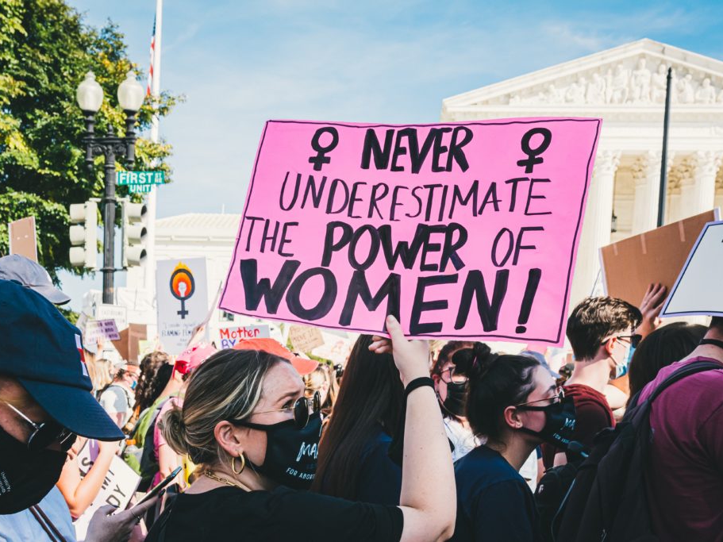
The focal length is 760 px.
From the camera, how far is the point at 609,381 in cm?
466

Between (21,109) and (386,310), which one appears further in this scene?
(21,109)

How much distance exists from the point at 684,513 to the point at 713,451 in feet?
0.67

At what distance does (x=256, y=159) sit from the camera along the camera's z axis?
2.65 meters

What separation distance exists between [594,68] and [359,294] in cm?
4659

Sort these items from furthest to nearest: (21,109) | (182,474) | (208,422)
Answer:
(21,109)
(182,474)
(208,422)

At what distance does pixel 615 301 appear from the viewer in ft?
12.1

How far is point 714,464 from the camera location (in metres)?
2.24

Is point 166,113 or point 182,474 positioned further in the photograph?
point 166,113

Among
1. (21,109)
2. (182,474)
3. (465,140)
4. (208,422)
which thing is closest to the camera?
(208,422)

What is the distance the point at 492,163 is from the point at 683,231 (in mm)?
1486

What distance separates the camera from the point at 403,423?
273 cm

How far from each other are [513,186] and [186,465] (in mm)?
3070

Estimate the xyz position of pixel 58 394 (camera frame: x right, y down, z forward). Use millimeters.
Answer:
(-575, 235, 1440)

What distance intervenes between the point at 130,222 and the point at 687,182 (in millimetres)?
43396

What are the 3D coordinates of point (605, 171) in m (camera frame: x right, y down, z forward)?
(14.00, -5.70, 43.85)

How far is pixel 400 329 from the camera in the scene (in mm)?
2239

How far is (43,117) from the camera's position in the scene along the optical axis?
1871 centimetres

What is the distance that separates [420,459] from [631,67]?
4759 centimetres

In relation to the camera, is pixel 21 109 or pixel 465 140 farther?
pixel 21 109

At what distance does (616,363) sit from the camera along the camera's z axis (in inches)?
144

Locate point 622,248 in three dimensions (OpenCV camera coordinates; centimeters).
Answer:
(138, -12, 403)

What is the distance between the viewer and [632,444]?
92.7 inches
